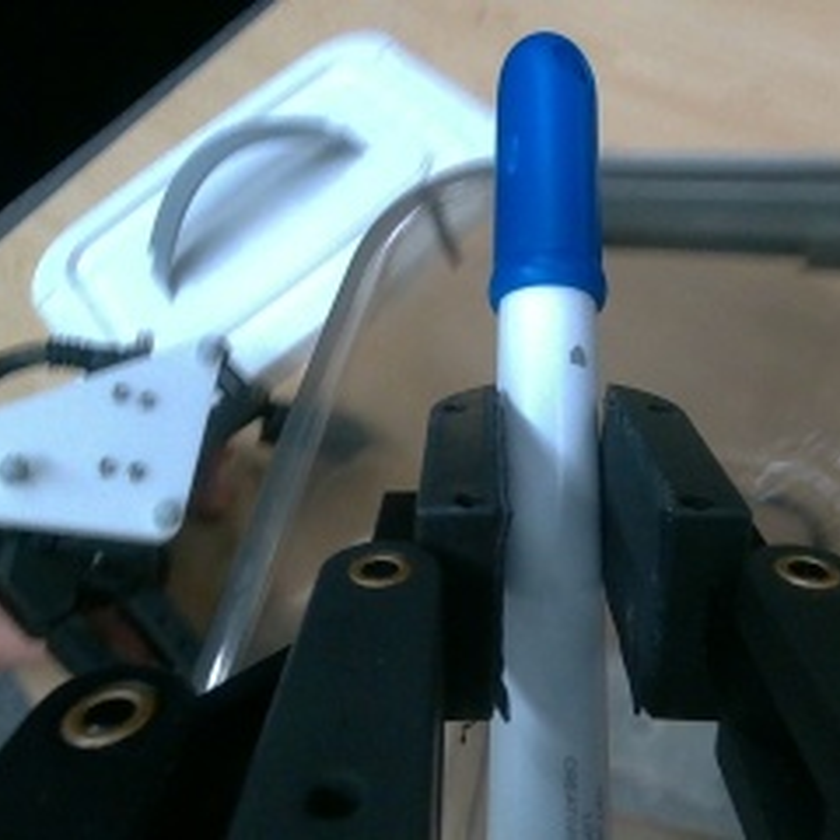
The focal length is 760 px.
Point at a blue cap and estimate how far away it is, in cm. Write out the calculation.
Location: (544, 246)
Edges: (498, 169), (596, 169)
Size in pixels = 596 - 498 = 98 px
True size ≈ 1.6 cm
Distance = focal length * true size / size in pixels = 760 * 1.6 / 98 = 12.4 cm
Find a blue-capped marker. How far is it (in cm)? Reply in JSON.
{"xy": [551, 754], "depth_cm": 8.8}
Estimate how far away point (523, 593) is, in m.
0.093
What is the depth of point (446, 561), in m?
0.078
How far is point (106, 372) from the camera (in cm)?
20.0
